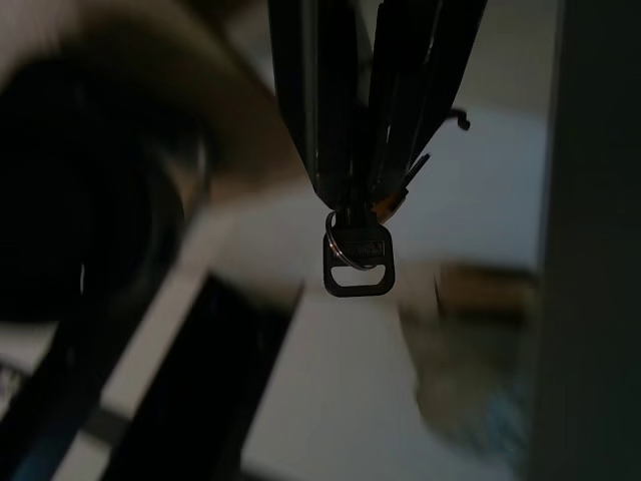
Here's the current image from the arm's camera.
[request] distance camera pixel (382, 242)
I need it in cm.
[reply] 9.8
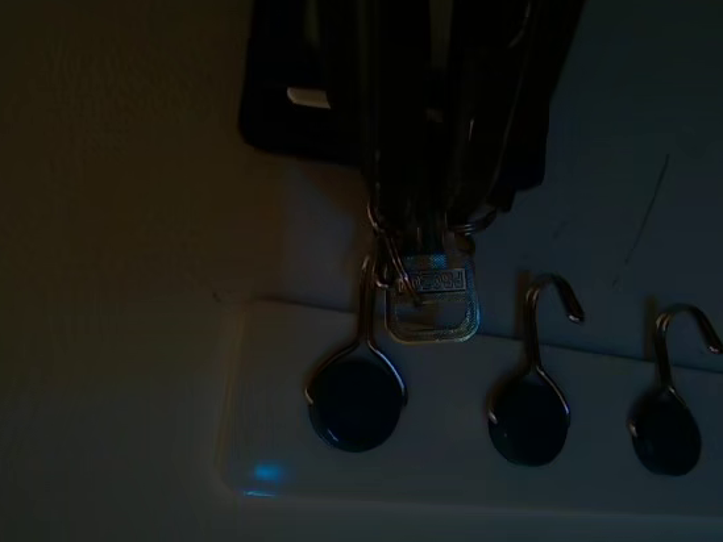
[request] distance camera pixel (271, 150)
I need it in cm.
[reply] 12.1
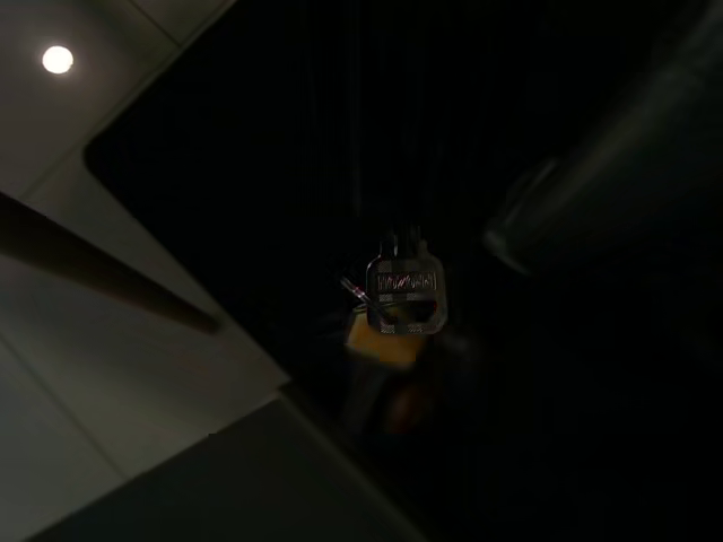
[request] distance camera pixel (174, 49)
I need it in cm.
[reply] 84.4
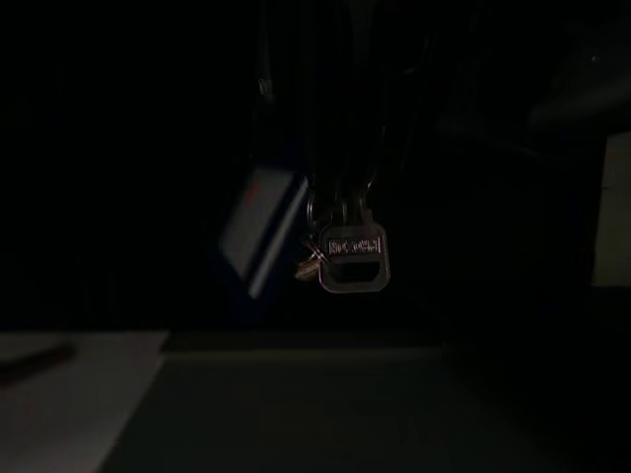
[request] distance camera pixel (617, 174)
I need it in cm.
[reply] 79.7
